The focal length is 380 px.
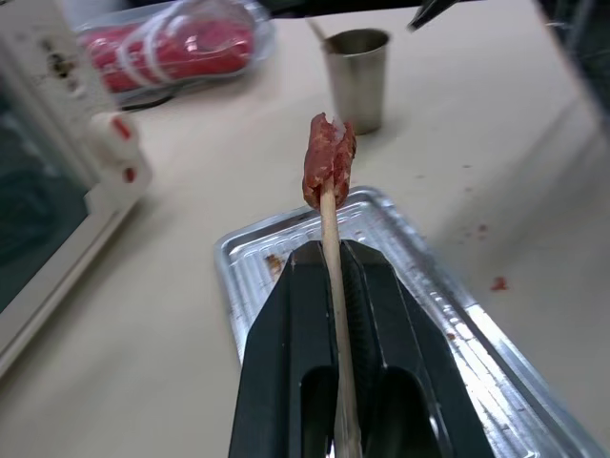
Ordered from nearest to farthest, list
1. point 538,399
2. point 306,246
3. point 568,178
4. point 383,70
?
point 306,246
point 538,399
point 568,178
point 383,70

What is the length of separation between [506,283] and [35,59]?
324mm

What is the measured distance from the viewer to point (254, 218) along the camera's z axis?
315 millimetres

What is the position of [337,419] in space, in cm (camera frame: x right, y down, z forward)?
(0.7, 3.5, 6.9)

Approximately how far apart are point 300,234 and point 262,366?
228 millimetres

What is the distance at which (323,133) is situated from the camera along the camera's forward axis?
14.6 cm

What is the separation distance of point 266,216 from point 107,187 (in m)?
0.122

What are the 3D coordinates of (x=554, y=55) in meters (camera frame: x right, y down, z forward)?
(0.298, -0.208, 0.437)

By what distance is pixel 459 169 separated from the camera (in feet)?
1.056

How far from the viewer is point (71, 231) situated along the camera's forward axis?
0.255 meters

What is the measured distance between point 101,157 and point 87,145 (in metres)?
0.013

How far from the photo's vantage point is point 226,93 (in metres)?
0.490

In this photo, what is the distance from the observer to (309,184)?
12.8 cm

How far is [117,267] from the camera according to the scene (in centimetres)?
29.8

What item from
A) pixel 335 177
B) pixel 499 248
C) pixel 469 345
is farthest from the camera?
pixel 499 248

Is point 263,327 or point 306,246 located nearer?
point 263,327

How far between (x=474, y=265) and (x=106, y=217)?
26.3cm

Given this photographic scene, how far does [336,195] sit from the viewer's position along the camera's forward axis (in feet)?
0.409

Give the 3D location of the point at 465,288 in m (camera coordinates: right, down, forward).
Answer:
(0.101, 0.035, 0.232)

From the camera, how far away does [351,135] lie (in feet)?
0.479

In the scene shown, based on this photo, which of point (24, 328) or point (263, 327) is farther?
point (24, 328)

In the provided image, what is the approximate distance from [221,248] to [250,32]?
0.329 metres
